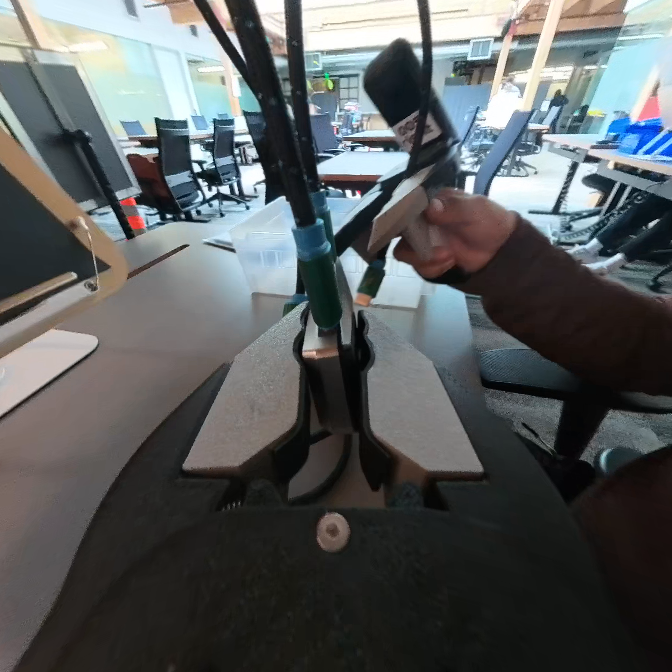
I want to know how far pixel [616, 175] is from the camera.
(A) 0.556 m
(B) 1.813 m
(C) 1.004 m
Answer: B
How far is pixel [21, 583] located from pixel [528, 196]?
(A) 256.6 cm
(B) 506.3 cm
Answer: B
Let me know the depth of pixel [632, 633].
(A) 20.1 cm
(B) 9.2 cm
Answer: A
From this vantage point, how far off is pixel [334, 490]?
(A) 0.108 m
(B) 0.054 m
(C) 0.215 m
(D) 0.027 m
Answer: C
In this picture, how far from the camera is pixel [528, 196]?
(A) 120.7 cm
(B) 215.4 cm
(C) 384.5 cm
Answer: C
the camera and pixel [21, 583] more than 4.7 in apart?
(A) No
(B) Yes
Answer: B
